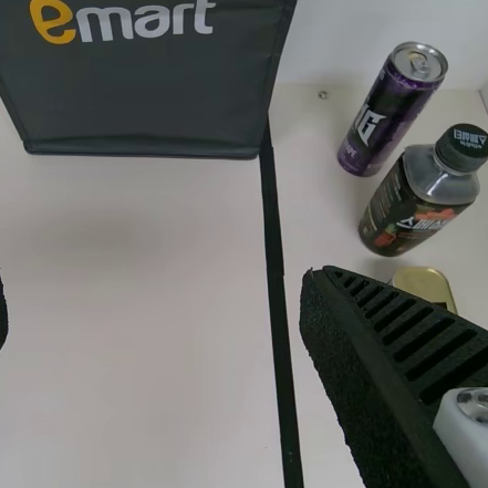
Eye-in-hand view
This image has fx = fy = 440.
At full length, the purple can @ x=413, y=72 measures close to 15.6 cm.
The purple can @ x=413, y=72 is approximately 5.2 cm in width.
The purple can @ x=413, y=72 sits 41.0 cm from the camera.
